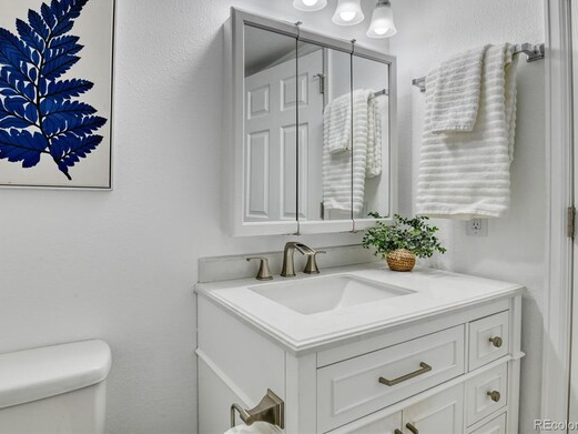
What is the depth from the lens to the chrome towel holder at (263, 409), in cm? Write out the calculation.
Edges: (229, 409), (284, 409)
True size across the line of sight: about 12.4 cm
Apparent size = 284 - 229 = 55 px
Focal length: about 350 px
Depth = focal length * true size / apparent size = 350 * 12.4 / 55 = 78.9 cm
